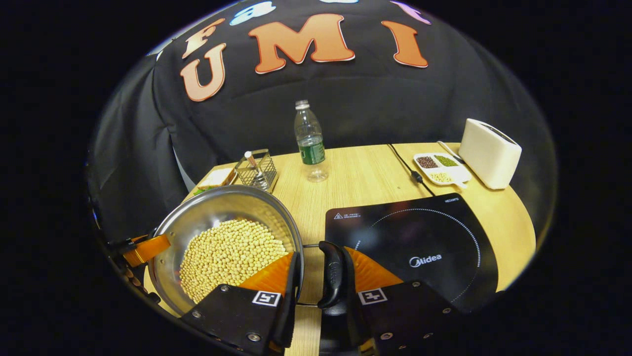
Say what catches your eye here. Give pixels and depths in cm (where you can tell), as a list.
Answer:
- black cable (405, 165)
- pot (217, 207): 24.1 cm
- black induction cooktop (419, 238): 17.5 cm
- water bottle (310, 140)
- white toaster (489, 153)

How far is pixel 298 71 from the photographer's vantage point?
43.4 centimetres

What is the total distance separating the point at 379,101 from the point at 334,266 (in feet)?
2.00

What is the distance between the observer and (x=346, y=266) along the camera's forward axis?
0.325 ft

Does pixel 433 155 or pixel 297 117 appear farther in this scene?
pixel 433 155

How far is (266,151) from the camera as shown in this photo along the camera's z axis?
41.7 centimetres

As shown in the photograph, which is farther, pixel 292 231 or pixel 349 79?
pixel 349 79

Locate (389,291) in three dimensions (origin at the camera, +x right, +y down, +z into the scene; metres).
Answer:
(0.039, 0.067, 0.058)

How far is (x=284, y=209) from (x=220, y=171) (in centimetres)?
43.8

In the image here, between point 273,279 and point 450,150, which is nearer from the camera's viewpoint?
point 273,279

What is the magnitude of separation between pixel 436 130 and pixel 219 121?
99.2 cm

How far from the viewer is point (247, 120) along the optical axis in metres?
0.58

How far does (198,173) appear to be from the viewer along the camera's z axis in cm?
74.6

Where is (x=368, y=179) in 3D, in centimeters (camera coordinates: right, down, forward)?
(12.9, -0.5, 38.4)

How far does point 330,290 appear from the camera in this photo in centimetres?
8.3

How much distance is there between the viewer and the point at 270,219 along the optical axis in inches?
8.60

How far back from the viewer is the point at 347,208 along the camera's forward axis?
0.25m

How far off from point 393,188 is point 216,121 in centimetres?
76.6
